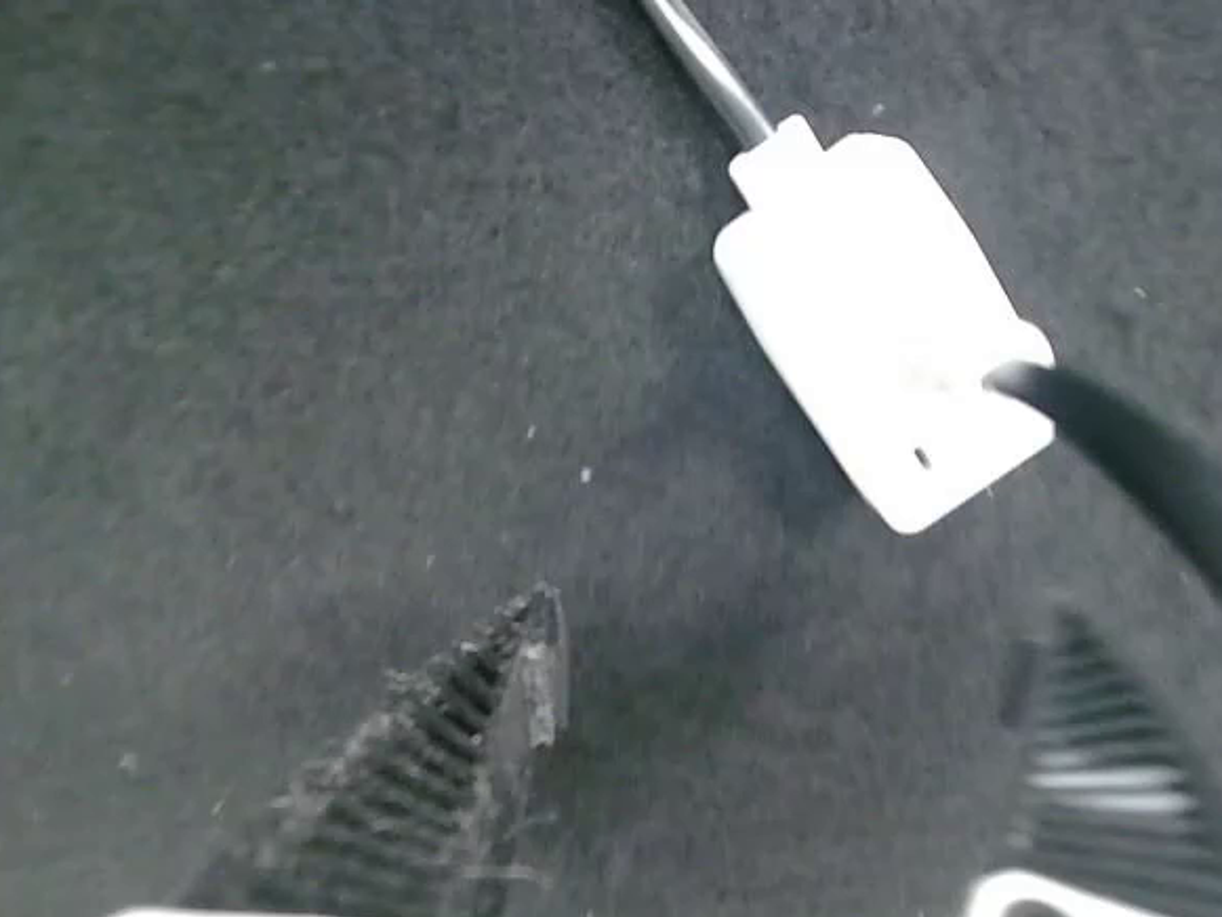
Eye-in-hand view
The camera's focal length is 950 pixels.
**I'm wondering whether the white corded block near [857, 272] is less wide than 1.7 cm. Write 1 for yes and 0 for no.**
0

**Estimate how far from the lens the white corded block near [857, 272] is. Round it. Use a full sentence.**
The white corded block near [857, 272] sits 13 cm from the camera.

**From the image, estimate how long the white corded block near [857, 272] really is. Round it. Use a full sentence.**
The actual length of the white corded block near [857, 272] is close to 6 cm.

